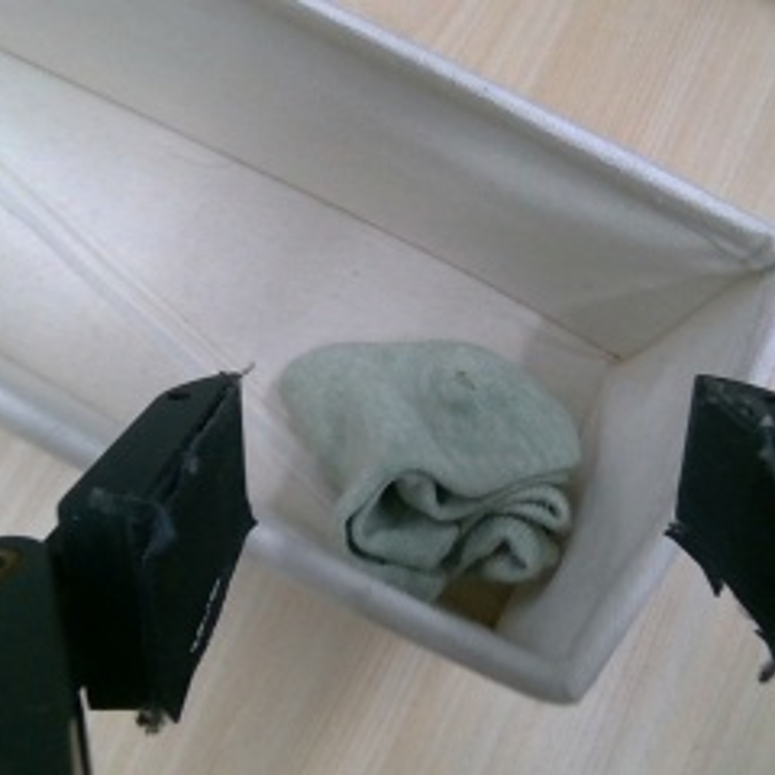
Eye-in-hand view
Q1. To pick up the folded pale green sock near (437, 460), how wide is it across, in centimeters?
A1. 8 cm.

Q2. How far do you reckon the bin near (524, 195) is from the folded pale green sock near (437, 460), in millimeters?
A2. 75 mm.

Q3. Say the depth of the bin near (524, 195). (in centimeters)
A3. 17 cm.

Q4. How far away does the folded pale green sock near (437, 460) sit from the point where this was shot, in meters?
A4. 0.20 m.

